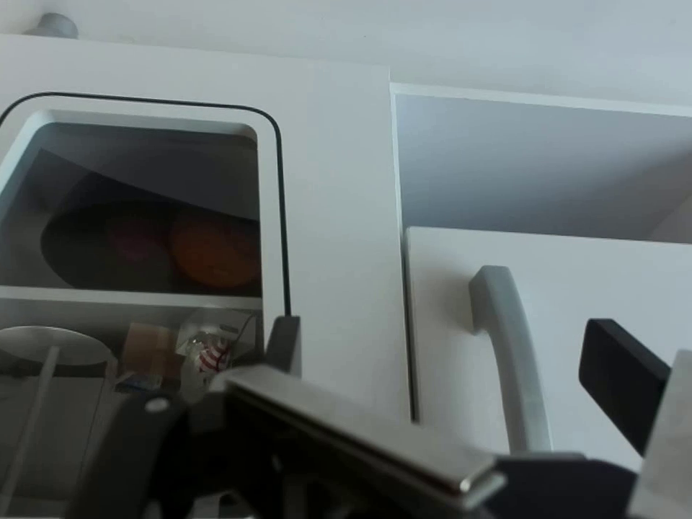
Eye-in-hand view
Which is nearer to the camera, would you say: point (577, 293) or point (667, 386)?
point (667, 386)
closest to cam between point (493, 27) and point (44, 321)?
point (44, 321)
Any idea how far point (667, 386) is from point (577, 293)?
about 14.1cm
What's the camera's distance to point (311, 187)?
about 25.7cm
How far is point (493, 27) away from point (44, 321)?
about 31.8cm
Point (616, 192) — depth?
about 39.3cm
Can you measure point (616, 192) to point (115, 87)?
about 34.4cm
Say the depth of point (115, 87).
about 27.9cm
